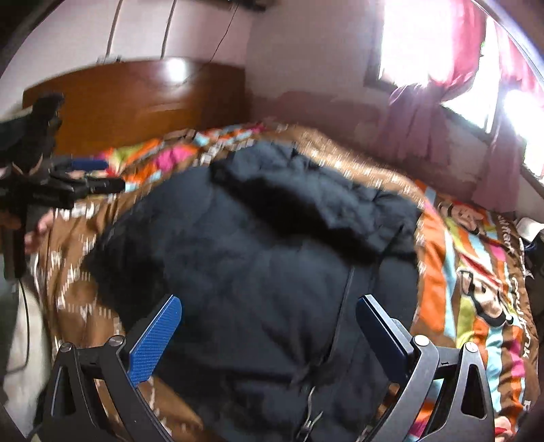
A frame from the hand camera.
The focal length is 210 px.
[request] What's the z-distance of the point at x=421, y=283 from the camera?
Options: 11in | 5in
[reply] 11in
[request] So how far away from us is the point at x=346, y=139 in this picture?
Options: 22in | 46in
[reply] 46in
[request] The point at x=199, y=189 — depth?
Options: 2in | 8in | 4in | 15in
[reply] 15in
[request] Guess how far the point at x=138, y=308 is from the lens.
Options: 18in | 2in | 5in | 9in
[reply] 9in
